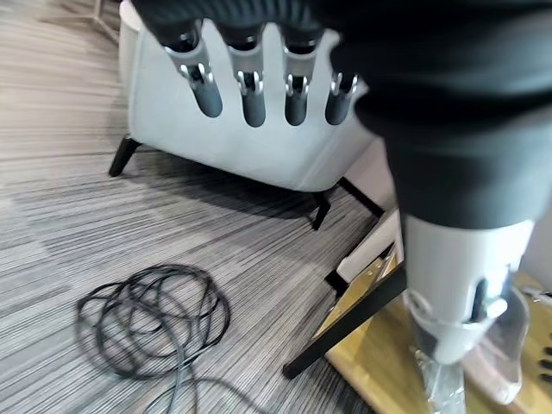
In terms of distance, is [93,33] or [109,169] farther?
[93,33]

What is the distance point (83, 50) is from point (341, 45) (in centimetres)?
118.5

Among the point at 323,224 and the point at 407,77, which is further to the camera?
the point at 323,224

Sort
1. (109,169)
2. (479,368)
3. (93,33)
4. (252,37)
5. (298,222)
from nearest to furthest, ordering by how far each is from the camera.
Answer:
(252,37) → (479,368) → (109,169) → (298,222) → (93,33)

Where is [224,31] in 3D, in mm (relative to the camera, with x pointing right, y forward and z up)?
(-19, 87, 58)

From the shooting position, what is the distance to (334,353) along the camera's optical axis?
1.275 ft

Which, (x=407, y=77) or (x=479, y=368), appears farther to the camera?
(x=479, y=368)

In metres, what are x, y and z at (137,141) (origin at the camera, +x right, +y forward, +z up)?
(-0.269, 0.488, 0.120)

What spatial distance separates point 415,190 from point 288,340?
0.493m

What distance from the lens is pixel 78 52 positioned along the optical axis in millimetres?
863

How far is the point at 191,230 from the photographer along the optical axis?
0.555 meters

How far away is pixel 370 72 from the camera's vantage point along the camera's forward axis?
4.4cm

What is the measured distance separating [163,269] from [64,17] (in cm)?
119.0

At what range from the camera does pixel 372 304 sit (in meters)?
0.303

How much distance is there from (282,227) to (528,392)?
0.535m

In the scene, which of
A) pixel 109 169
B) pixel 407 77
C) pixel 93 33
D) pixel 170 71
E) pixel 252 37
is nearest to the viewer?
pixel 407 77

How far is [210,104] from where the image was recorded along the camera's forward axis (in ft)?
0.454

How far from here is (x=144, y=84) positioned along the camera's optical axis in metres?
0.416

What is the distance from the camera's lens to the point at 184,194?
24.59 inches

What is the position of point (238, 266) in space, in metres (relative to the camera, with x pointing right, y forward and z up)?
(-0.091, 0.544, -0.129)

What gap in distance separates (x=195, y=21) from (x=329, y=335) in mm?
368

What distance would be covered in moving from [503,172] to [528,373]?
0.451m

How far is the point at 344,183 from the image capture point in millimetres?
1112
